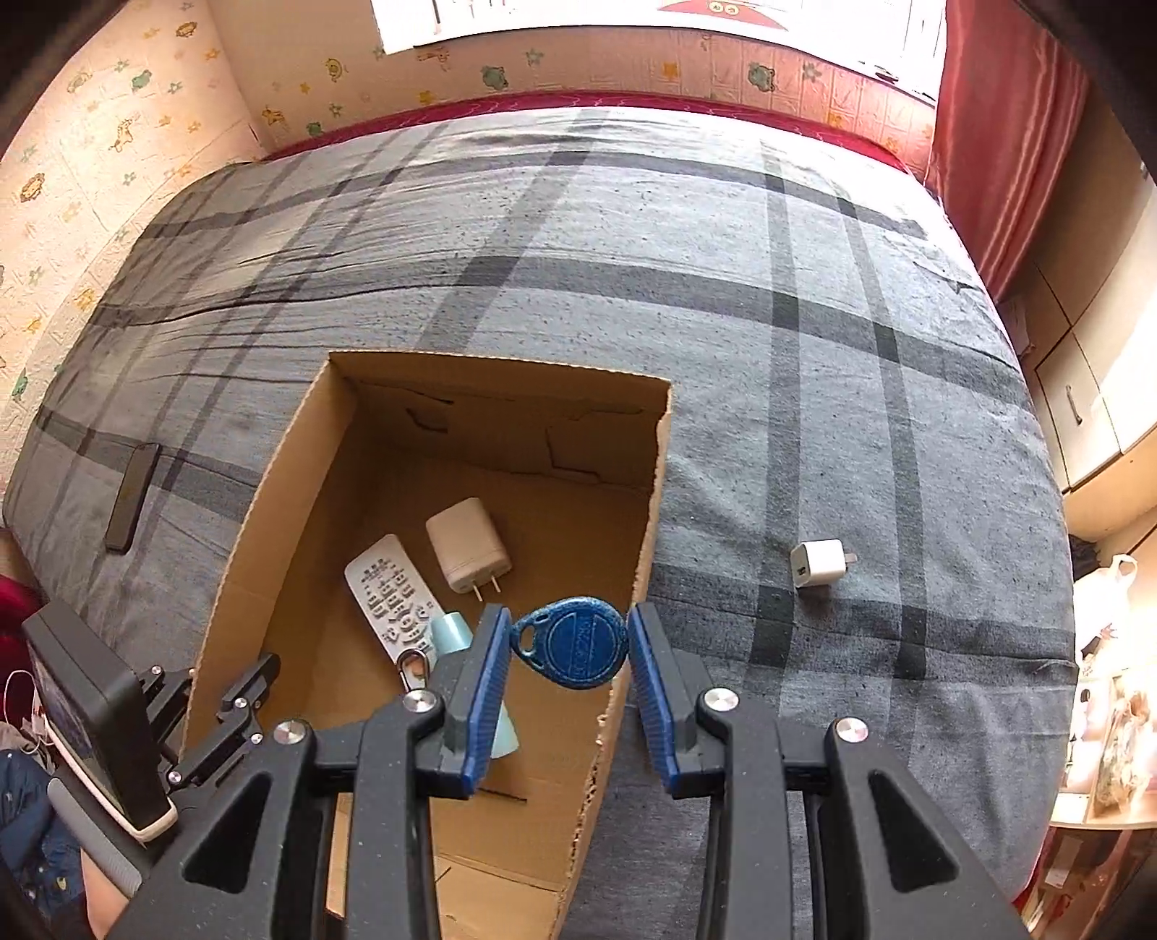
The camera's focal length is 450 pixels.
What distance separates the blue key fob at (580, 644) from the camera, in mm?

112 mm.

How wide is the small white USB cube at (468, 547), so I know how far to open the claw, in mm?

About 42 mm.

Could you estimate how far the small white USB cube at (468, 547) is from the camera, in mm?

Maybe 272 mm.

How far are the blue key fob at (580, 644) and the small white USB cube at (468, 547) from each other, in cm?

Estimated: 17.3 cm.

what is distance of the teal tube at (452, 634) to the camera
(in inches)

I'd estimate 9.3 in.

